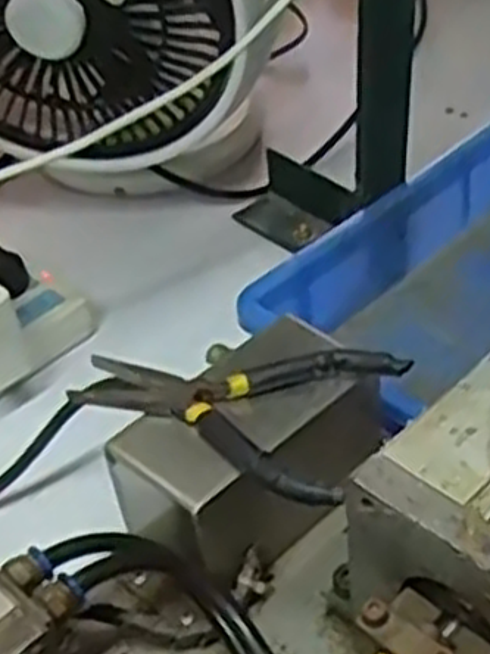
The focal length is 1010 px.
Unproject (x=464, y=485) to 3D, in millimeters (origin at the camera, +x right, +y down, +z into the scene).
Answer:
(72, 52, 324)

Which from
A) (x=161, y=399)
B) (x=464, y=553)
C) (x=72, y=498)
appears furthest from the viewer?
(x=72, y=498)

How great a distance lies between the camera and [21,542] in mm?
514

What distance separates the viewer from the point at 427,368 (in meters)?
0.558

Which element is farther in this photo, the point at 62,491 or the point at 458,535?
the point at 62,491

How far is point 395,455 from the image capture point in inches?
13.22

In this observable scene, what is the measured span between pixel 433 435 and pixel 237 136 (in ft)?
1.580

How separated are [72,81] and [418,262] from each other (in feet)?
0.765

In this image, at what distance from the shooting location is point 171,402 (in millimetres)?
397

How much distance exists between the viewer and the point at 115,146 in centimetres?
64.5

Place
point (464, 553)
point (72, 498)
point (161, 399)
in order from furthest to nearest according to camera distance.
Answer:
point (72, 498)
point (161, 399)
point (464, 553)

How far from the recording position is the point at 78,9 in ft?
1.840

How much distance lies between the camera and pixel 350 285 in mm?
568

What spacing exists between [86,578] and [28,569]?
25 millimetres

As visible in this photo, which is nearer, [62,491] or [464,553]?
[464,553]

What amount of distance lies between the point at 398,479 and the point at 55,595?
0.406 ft

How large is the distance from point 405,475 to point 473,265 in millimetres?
326

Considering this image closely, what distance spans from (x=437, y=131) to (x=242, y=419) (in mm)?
438

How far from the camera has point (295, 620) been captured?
39.8cm

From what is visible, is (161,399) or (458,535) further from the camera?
(161,399)

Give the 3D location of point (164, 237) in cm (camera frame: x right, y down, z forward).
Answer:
(-5.2, -5.9, 68.3)

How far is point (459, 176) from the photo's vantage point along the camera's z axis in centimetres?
61.6

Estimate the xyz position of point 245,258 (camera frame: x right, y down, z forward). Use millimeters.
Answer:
(1, -44, 658)
